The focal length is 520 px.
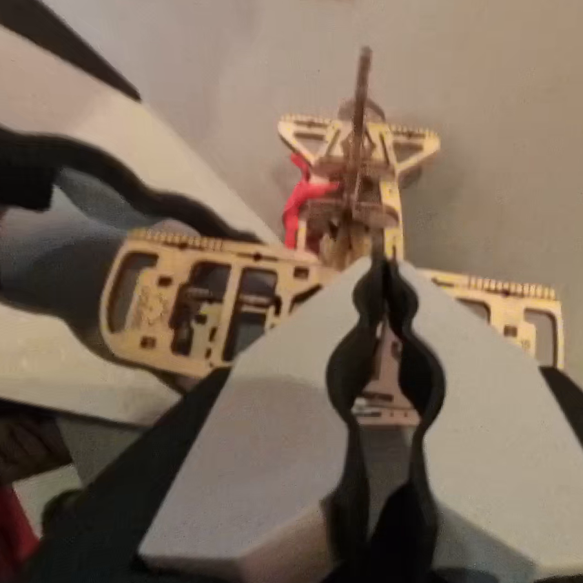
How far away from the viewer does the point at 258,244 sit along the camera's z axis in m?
0.157

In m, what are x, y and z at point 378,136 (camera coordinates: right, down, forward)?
(0.032, -0.054, 0.186)

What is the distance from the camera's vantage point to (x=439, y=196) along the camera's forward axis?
206mm

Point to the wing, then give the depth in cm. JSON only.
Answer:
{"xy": [186, 310], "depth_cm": 15.7}

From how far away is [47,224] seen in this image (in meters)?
0.260

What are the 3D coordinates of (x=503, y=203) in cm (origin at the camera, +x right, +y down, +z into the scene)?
(8.5, -3.5, 19.7)

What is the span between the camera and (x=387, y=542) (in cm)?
17.4

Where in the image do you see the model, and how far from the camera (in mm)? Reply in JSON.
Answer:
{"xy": [354, 189], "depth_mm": 174}

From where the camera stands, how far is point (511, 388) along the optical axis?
84 mm

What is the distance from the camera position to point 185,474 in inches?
3.10

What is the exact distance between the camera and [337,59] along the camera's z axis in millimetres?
239

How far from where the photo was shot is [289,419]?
8.5cm
